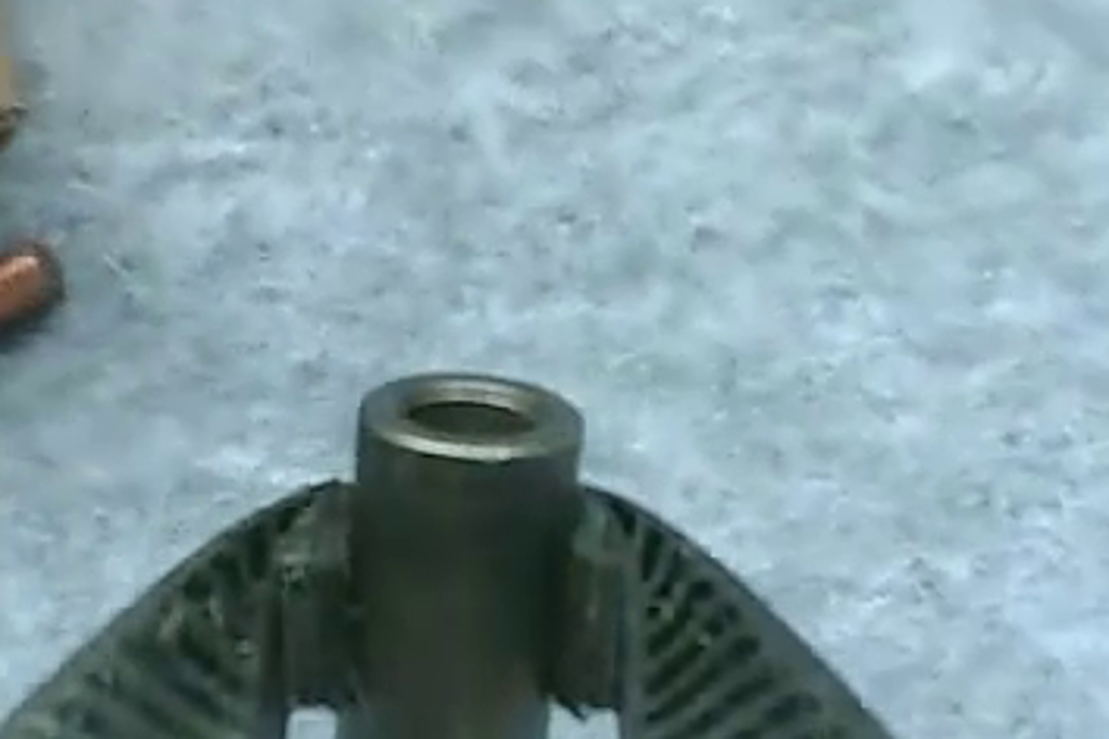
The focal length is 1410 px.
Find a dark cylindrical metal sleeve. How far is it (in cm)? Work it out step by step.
Location: (465, 499)
Edges: (354, 604), (554, 617)
Span in pixels = √((554 − 354)² + (617 − 604)²) = 200 px
Actual span ≈ 1.6 cm
Distance from the camera = focal length × actual span ÷ span in pixels = 1410 × 1.6 ÷ 200 = 11.3 cm
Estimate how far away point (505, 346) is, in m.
0.173
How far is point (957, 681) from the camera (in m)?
0.160
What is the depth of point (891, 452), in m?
0.164
